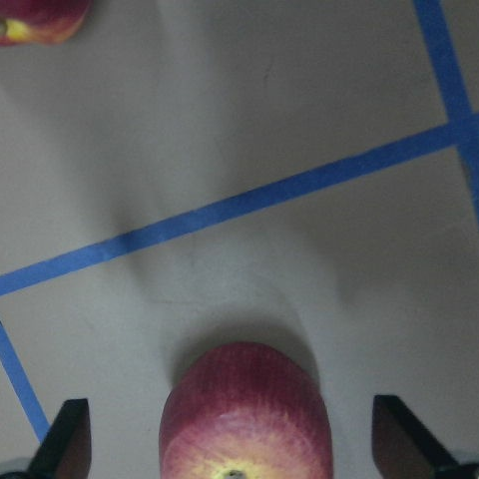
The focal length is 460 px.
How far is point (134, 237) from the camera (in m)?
0.201
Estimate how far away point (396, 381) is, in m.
0.207
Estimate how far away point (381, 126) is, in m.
0.182
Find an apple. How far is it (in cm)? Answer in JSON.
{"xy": [245, 413], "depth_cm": 15.8}
